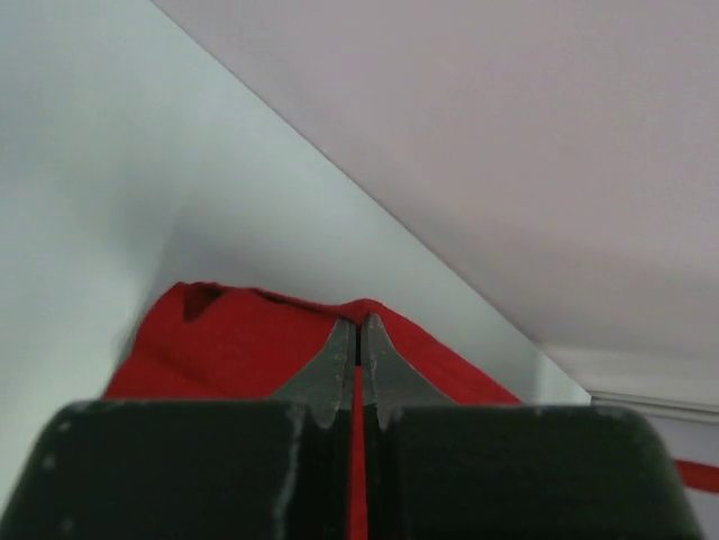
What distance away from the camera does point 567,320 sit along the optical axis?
1.796ft

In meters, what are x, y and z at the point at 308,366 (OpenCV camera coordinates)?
(-0.011, 0.022, 0.099)

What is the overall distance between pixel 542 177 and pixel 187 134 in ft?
0.797

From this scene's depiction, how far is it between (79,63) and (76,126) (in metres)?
0.034

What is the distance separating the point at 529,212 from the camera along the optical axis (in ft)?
1.169

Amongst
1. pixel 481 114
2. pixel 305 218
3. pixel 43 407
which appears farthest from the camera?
pixel 305 218

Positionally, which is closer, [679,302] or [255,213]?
[255,213]

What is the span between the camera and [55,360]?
0.725 feet

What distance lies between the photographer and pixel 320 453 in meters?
0.046

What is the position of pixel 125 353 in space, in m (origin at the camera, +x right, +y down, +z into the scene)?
(-0.129, 0.048, 0.245)

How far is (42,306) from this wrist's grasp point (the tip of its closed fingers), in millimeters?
168

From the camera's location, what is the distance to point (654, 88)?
0.223 meters

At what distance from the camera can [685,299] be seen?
416 millimetres

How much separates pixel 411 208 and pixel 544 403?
1.540 ft

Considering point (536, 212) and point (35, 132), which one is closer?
point (35, 132)

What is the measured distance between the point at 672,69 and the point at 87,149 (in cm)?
30.1

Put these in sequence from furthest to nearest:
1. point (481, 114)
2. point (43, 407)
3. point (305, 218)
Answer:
point (305, 218) → point (481, 114) → point (43, 407)

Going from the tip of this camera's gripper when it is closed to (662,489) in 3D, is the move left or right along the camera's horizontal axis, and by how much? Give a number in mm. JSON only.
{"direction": "right", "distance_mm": 23}

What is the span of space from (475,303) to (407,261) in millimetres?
150

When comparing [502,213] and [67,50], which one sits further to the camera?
[502,213]

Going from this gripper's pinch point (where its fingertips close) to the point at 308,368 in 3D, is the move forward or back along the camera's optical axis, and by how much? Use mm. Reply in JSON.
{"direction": "back", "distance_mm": 51}

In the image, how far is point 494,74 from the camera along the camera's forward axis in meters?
0.244

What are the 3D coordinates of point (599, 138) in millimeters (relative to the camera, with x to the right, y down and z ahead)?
(148, -78, 264)

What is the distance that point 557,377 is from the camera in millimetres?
746

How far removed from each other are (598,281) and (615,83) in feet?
0.837

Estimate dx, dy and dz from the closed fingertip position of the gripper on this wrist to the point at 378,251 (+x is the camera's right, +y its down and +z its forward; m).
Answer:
(0.022, -0.034, 0.261)

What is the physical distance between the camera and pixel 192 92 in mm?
281
